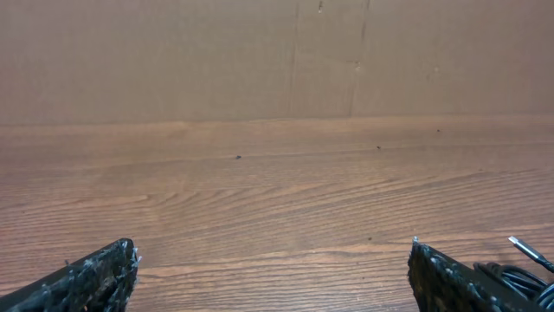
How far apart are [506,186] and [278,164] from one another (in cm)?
36.2

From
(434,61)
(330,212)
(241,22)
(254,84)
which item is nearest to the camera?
(330,212)

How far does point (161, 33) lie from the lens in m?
0.517

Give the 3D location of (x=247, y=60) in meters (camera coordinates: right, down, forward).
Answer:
(-0.062, -0.194, 0.567)

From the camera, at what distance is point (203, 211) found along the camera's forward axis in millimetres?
361

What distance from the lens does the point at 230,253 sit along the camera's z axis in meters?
0.305

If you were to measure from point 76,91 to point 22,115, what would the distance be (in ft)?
0.381

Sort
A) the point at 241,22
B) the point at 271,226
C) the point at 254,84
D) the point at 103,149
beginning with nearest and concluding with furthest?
the point at 271,226 < the point at 103,149 < the point at 241,22 < the point at 254,84

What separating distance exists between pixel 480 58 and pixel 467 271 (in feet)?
2.542

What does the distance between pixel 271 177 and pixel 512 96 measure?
0.714 meters

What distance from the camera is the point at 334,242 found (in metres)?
0.325

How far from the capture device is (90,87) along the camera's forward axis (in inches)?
21.14

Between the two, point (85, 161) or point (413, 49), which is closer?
point (85, 161)

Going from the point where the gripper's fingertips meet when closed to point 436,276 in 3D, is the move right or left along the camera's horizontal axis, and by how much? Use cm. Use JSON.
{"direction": "right", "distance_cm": 4.7}

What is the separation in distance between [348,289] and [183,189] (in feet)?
0.829

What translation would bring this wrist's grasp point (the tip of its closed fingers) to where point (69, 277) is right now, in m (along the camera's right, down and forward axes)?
(-0.048, -0.005, -0.030)

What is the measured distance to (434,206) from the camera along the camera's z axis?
0.387 metres

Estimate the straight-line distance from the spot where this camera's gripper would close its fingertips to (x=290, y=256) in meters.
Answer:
0.223

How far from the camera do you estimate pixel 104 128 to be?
550 mm

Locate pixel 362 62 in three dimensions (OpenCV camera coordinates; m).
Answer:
(0.185, -0.204, 0.612)

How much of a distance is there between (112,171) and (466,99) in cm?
79.7

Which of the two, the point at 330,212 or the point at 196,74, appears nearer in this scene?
the point at 330,212

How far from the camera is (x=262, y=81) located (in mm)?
593

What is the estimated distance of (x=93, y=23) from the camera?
19.34 inches

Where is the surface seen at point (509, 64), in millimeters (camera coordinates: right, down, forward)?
(567, -225, 681)

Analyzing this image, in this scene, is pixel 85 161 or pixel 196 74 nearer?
pixel 85 161

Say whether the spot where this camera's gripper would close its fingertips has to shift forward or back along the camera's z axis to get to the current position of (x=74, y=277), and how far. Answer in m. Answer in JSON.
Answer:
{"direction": "back", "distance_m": 0.029}
